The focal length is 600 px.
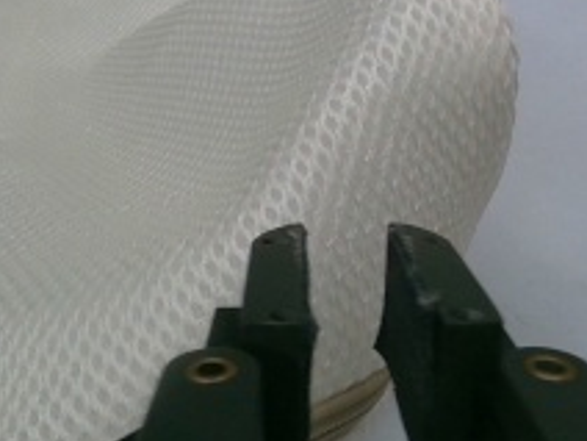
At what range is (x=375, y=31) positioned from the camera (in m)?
0.127

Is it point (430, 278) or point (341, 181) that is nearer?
point (430, 278)

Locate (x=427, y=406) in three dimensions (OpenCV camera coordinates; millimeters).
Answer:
(17, 24, 75)

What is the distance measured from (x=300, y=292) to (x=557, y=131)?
0.185 metres

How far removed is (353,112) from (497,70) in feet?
0.115

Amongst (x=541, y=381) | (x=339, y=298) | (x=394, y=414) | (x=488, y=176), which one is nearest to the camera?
(x=541, y=381)

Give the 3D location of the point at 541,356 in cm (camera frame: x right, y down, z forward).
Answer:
(3.0, 1.6, 7.1)

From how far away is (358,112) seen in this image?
122 millimetres

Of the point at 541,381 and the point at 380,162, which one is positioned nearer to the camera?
the point at 541,381

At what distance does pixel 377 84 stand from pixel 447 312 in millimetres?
61

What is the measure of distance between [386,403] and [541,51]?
167 mm

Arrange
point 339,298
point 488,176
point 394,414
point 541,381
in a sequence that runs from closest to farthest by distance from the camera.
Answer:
1. point 541,381
2. point 339,298
3. point 488,176
4. point 394,414

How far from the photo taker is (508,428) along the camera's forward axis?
67 mm

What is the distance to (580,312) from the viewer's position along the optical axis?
18.7 cm

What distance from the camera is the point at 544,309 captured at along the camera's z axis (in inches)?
7.49

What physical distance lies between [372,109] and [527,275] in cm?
10.7

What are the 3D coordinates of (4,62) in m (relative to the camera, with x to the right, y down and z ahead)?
(-0.144, -0.078, 0.309)

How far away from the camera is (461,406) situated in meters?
0.074

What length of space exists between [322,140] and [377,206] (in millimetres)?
18

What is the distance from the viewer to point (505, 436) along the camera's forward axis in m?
0.068

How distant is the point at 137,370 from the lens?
123 mm

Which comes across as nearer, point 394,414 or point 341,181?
point 341,181

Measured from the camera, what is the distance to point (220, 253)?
0.126 m
